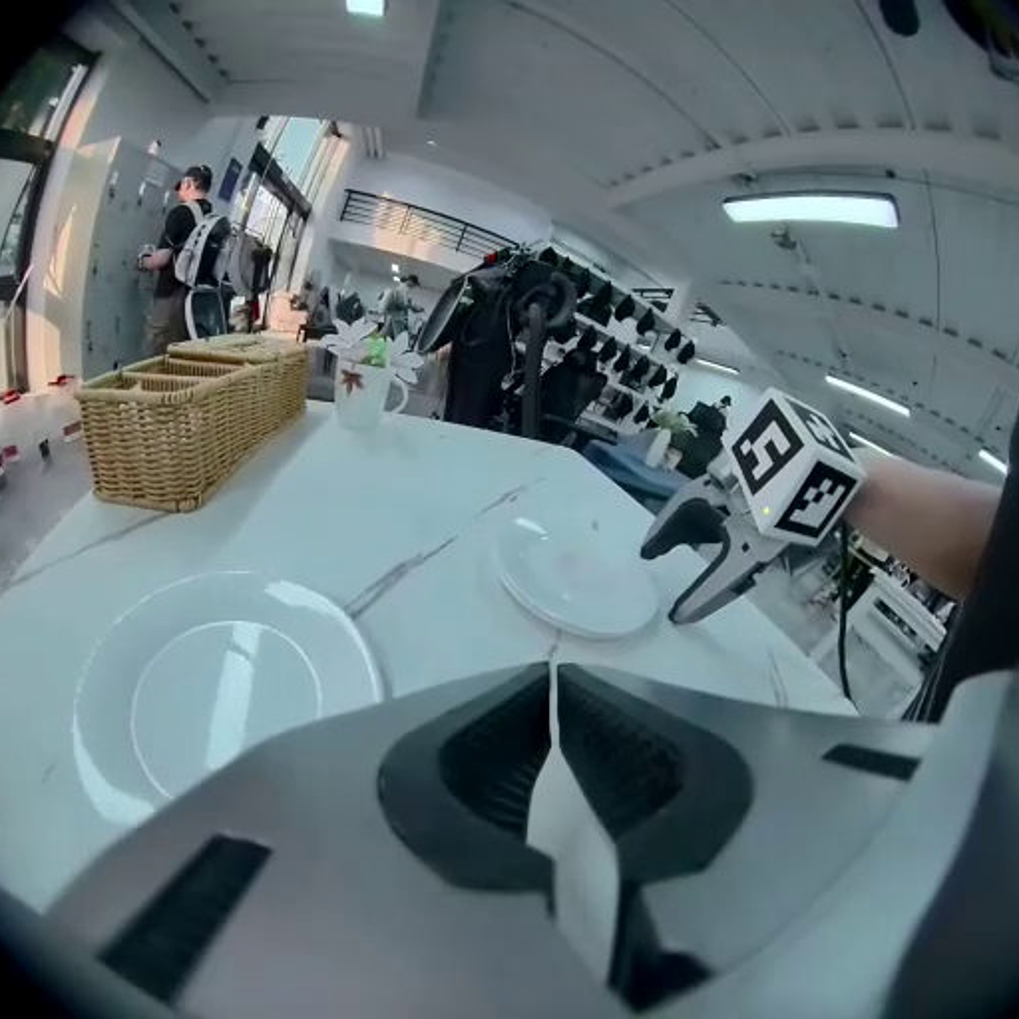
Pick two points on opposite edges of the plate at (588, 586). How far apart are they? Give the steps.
True size ≈ 15.3 cm
Opposite edges: (496, 542), (654, 615)
Apparent size = √((654 − 496)² + (615 − 542)²) = 174 px
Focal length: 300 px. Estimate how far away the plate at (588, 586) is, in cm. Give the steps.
Depth = focal length × true size / apparent size = 300 × 15.3 / 174 = 26.4 cm
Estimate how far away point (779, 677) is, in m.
0.232
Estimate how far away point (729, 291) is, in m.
2.978
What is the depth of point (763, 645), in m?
0.270
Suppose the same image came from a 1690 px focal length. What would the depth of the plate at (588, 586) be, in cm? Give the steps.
Depth = focal length × true size / apparent size = 1690 × 15.3 / 174 = 148.6 cm
